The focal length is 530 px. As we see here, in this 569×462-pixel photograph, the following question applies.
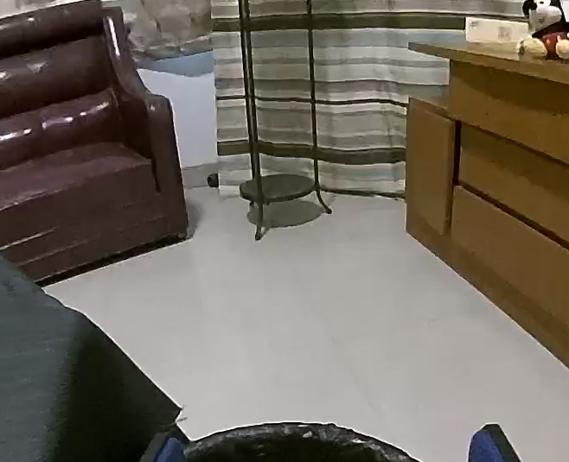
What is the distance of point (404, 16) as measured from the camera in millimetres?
1797

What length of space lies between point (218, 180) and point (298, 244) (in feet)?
2.479

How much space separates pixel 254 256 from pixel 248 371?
0.585 metres

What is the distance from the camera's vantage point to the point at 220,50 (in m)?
2.146

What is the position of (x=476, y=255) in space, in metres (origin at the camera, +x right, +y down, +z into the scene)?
(0.517, 0.057, 1.378)

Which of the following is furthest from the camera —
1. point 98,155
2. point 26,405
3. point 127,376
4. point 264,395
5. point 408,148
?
point 98,155

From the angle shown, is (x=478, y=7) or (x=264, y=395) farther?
(x=478, y=7)

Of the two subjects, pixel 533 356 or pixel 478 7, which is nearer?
pixel 533 356

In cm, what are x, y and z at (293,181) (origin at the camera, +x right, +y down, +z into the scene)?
(3.3, -18.6, 200.4)

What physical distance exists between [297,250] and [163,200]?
49.6 centimetres

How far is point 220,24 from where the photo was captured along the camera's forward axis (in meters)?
2.100

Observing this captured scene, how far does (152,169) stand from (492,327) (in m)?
1.176

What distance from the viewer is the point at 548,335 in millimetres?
1121

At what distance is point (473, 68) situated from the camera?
1186 millimetres

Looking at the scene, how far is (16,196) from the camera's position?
156.7 cm

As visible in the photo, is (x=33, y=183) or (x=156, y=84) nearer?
(x=33, y=183)

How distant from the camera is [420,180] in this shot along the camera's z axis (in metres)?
1.610

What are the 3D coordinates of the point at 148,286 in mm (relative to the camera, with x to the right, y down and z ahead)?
(-419, 162, 1596)

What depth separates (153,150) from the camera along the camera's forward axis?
1737 mm

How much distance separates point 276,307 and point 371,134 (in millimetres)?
903

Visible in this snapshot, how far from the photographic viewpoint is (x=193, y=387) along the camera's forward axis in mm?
1146

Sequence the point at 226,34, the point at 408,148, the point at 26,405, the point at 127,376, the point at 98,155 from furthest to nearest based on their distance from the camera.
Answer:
1. the point at 226,34
2. the point at 98,155
3. the point at 408,148
4. the point at 127,376
5. the point at 26,405

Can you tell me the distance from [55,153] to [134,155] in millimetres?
383
